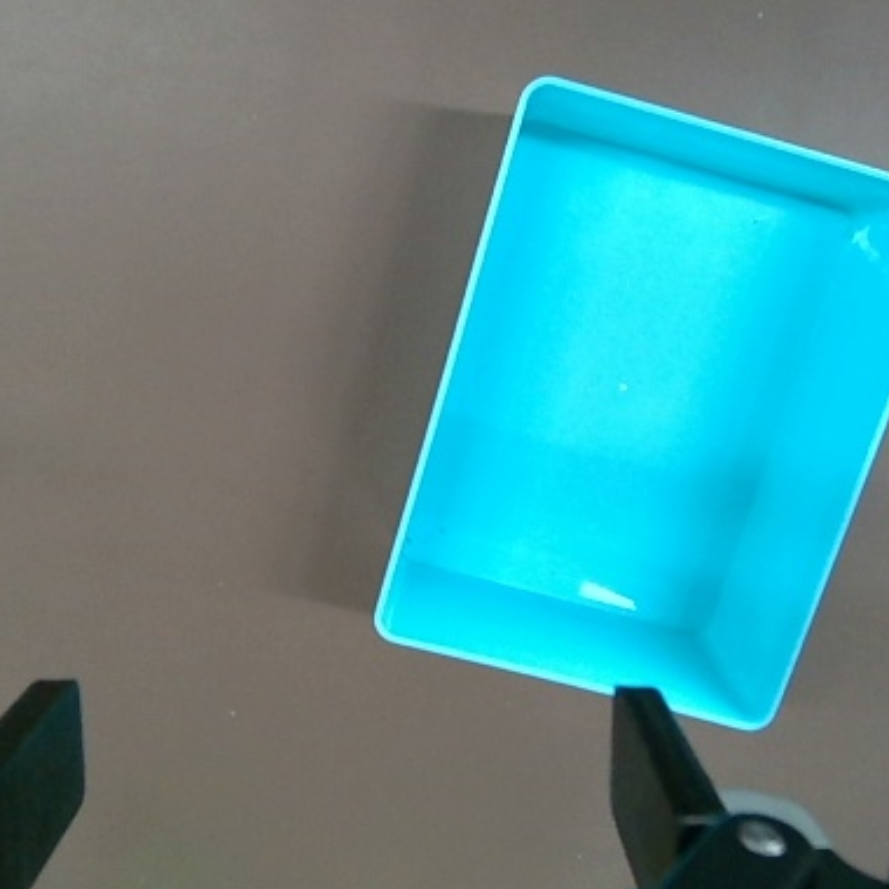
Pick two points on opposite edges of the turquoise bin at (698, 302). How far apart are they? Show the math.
Actual span ≈ 25.0 cm
Edge pixels: (450, 352), (867, 469)
Span in pixels = √((867 − 450)² + (469 − 352)²) = 433 px
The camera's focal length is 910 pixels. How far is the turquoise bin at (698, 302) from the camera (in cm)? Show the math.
Depth = focal length × actual span ÷ span in pixels = 910 × 25.0 ÷ 433 = 52.5 cm
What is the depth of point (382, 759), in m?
0.642
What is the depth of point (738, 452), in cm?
59.4
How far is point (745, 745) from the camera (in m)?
0.637
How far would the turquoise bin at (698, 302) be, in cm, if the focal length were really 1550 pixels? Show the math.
Depth = focal length × actual span ÷ span in pixels = 1550 × 25.0 ÷ 433 = 89.5 cm
